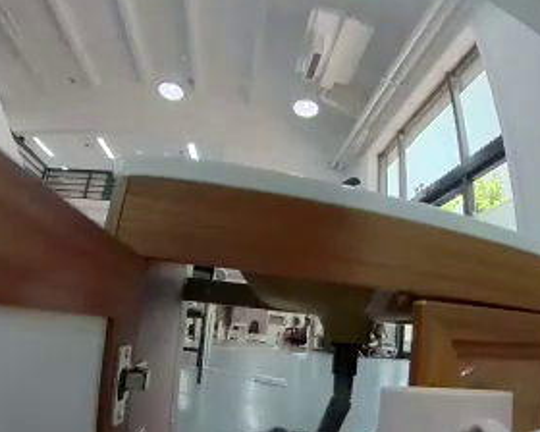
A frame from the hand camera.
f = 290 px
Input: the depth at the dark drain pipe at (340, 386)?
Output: approx. 1.1 feet
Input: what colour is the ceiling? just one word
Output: white
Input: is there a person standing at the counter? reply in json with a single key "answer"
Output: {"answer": "no"}
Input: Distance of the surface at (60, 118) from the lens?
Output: approx. 20.8 feet
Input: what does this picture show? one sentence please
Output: a low view of an open wooden cabinet under a white countertop, with a dark pipe inside and a big bright room with high ceilings and windows behind it.
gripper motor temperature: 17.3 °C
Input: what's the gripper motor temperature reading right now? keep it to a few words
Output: 17.3 °C
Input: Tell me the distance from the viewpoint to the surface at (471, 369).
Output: approx. 0.7 feet
